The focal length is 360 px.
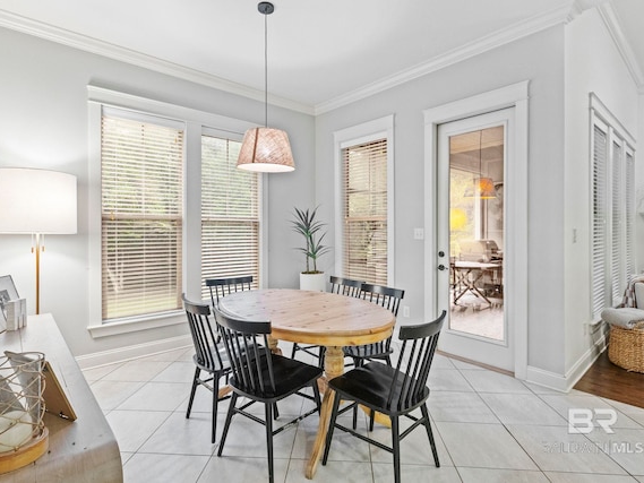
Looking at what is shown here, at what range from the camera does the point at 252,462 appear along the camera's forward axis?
195cm

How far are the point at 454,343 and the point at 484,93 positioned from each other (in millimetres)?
2331

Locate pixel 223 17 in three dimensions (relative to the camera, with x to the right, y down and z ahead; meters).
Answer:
(-0.77, -1.75, 2.79)

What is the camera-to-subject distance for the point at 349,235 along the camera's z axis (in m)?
4.58

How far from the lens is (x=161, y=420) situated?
2.36m

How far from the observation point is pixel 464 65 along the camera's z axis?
11.0ft

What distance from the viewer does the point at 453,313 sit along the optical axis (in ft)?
11.7

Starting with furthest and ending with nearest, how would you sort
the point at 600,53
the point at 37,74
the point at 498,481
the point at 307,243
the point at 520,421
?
1. the point at 307,243
2. the point at 600,53
3. the point at 37,74
4. the point at 520,421
5. the point at 498,481

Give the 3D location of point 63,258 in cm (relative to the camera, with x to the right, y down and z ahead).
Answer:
(-220, 14, 304)

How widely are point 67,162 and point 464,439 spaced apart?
3.65 m

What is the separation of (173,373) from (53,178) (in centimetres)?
182

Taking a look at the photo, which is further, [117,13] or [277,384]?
[117,13]

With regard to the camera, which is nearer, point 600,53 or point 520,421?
point 520,421

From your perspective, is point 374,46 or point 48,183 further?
point 374,46

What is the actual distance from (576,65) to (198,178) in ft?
11.6

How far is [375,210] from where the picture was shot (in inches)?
168

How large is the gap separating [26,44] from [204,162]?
65.3 inches

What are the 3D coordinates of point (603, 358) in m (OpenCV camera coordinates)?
(2.76, 1.14, 3.53)

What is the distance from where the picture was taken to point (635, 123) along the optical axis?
4.94m

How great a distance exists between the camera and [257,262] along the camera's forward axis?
14.3ft

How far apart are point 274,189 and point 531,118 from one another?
2.78 metres

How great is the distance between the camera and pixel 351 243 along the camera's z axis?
4558 mm

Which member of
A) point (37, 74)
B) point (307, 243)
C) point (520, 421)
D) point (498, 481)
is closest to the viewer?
point (498, 481)
